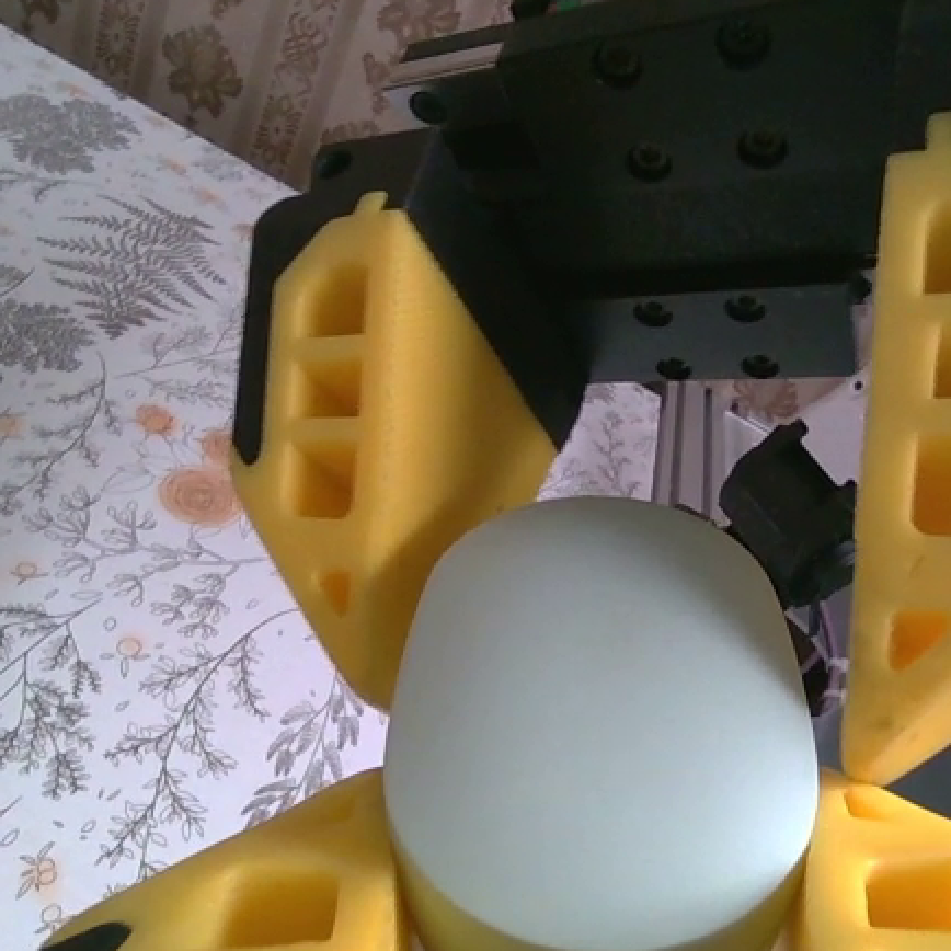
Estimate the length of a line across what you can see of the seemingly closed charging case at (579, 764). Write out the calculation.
Physical span ≈ 3.7 cm
Edges: (384, 764), (816, 764)
Span in the image = 816 − 384 = 432 px
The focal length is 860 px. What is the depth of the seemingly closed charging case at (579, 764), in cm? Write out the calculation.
Depth = focal length × physical span / span in the image = 860 × 3.7 / 432 = 7.4 cm
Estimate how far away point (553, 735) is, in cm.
7.2
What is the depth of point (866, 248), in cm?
12.6
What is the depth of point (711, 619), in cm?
8.2
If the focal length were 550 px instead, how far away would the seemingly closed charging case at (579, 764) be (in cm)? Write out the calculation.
Depth = focal length × physical span / span in the image = 550 × 3.7 / 432 = 4.7 cm
